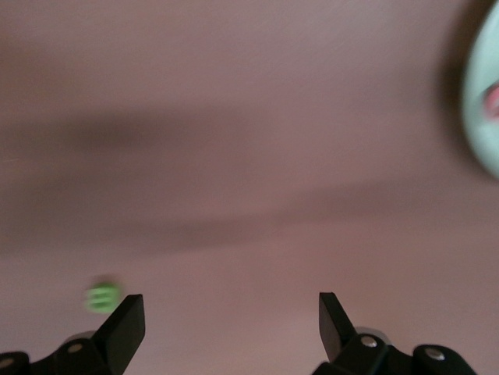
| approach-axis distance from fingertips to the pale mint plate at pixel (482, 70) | 80 mm |
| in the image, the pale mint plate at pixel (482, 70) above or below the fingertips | above |
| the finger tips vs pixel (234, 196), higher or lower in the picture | lower |
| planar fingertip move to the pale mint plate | 188 mm to the right / 141 mm up |
